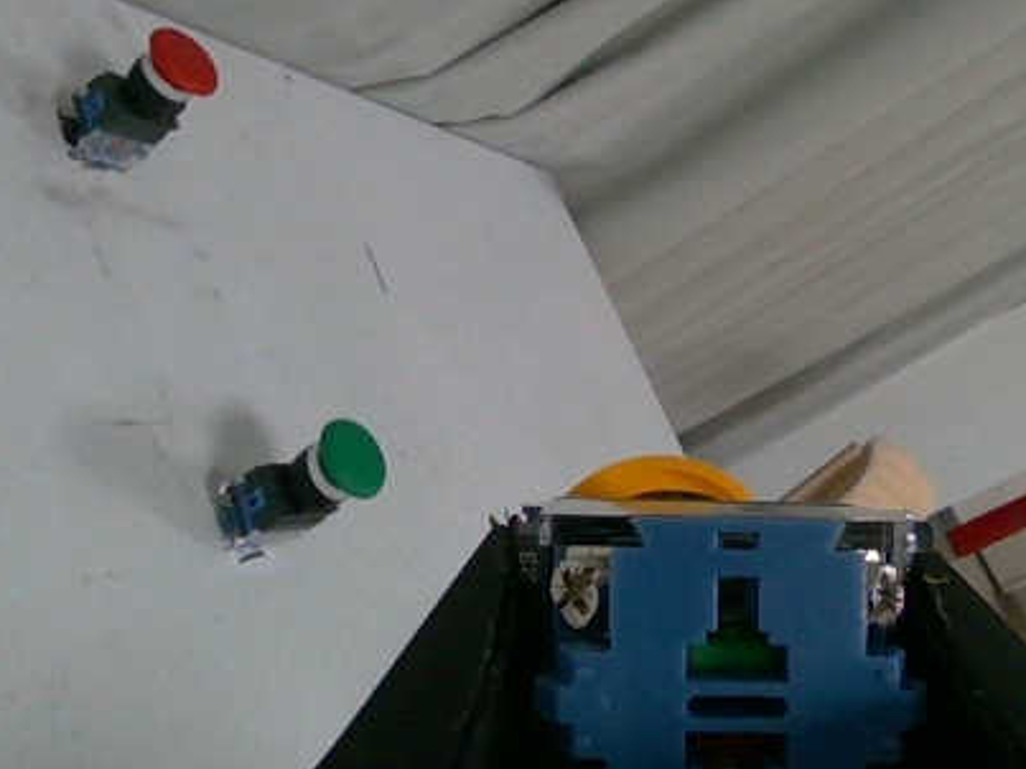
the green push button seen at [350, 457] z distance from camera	44 centimetres.
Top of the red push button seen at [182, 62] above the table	7 centimetres.
